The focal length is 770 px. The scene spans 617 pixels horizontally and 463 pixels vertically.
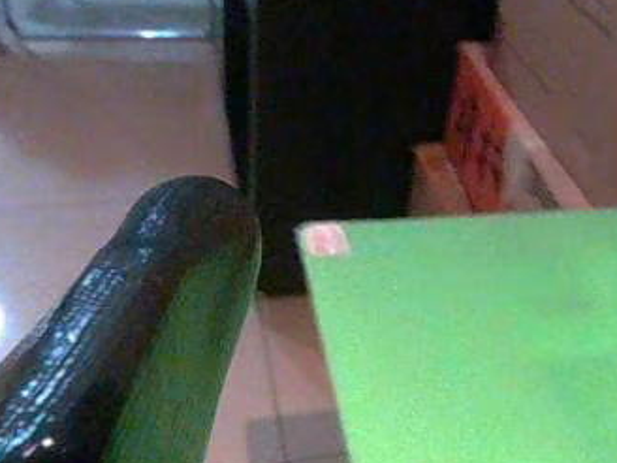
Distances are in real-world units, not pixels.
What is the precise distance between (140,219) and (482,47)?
32.17 inches

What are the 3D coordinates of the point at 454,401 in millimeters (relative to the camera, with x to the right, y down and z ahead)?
(69, 79, 359)

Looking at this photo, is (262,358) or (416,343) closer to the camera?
(416,343)

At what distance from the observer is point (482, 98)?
2.666 ft

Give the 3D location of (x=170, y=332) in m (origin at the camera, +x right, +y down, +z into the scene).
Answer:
(-0.013, 0.009, 0.075)

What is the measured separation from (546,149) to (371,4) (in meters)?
0.259

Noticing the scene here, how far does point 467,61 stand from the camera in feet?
2.777

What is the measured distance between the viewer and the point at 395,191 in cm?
99.0

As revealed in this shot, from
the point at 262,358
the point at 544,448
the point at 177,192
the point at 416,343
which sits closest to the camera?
the point at 177,192

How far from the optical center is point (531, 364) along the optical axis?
1.238ft

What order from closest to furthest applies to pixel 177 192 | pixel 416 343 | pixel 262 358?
1. pixel 177 192
2. pixel 416 343
3. pixel 262 358

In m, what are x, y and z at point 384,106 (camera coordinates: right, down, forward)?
(0.092, -0.149, 0.903)

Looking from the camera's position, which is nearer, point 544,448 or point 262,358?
point 544,448

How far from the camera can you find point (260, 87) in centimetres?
86.5

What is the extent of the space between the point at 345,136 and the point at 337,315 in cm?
54.4

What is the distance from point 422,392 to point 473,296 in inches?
2.94

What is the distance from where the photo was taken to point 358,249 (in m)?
0.442

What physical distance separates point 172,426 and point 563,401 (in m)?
0.318

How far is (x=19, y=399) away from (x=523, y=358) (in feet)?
1.133

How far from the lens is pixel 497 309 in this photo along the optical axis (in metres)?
0.408

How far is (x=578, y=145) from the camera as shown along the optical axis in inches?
25.87

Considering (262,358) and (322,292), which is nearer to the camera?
(322,292)

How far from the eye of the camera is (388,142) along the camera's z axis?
0.938 metres
